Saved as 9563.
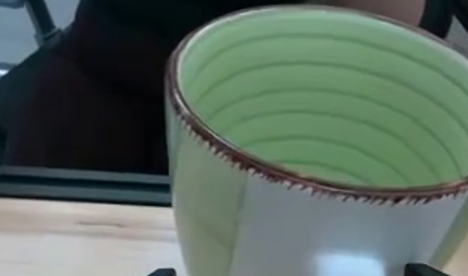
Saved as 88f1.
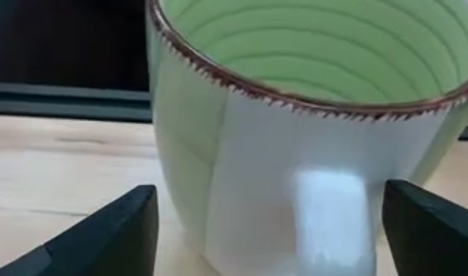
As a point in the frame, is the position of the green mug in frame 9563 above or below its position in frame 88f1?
Below.
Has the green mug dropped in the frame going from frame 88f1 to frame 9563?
Yes.
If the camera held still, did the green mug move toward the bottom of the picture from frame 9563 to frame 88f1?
No.
